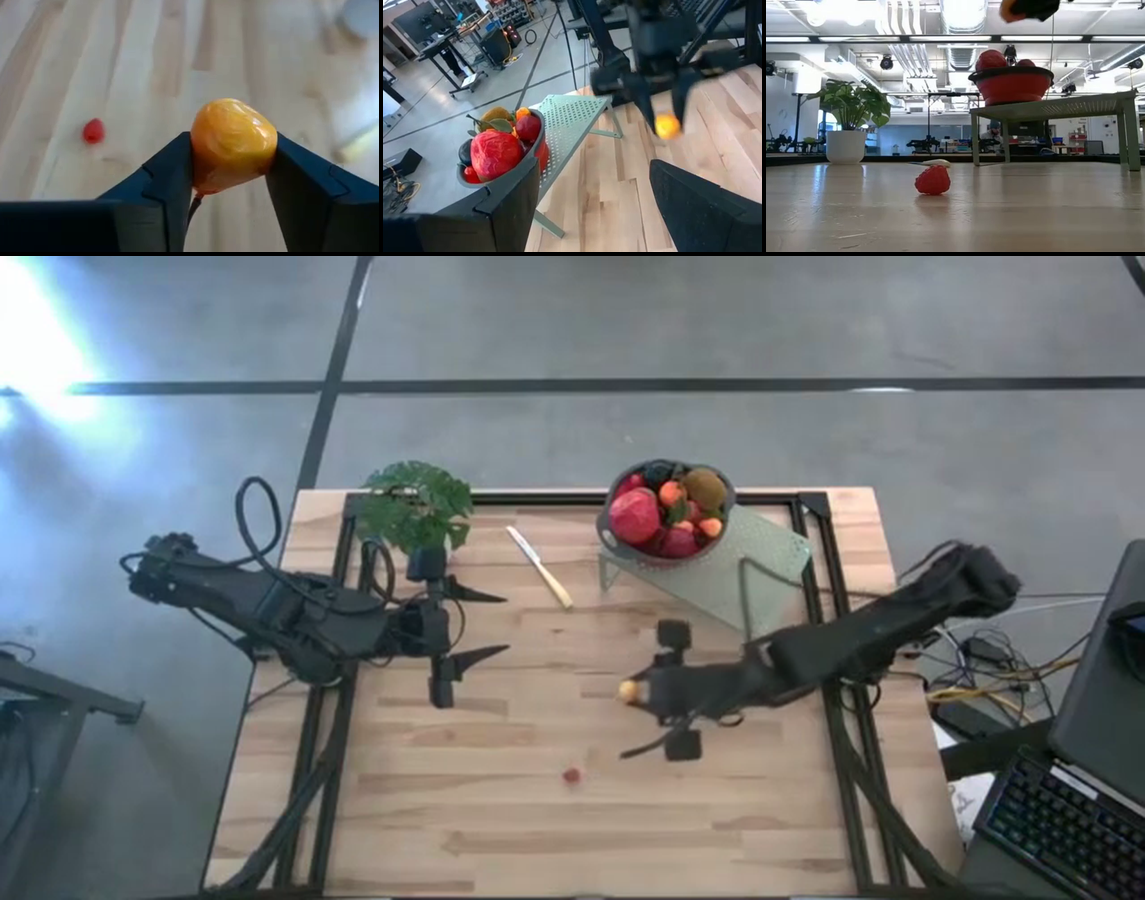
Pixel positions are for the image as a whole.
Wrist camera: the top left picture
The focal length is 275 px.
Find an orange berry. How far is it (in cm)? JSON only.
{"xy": [234, 140], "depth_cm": 8.3}
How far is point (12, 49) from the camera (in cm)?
33.5
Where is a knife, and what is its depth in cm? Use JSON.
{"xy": [369, 136], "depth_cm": 38.6}
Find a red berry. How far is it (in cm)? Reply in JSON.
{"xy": [92, 129], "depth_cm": 29.8}
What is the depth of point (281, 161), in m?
0.085
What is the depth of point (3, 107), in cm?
29.5
